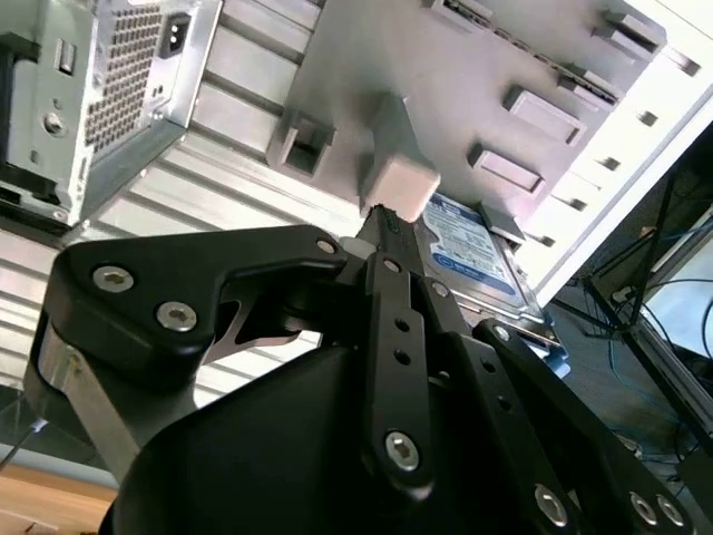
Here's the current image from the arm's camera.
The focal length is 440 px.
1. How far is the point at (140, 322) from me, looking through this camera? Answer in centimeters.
It's about 6.9 cm away.
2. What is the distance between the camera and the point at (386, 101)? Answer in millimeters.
Its depth is about 314 mm.
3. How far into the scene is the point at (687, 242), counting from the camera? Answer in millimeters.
Approximately 1204 mm.
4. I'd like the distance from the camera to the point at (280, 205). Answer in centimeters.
About 37.0 cm.
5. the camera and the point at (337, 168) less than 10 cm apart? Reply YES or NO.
NO
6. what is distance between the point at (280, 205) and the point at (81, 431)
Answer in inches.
Roughly 11.8 in.
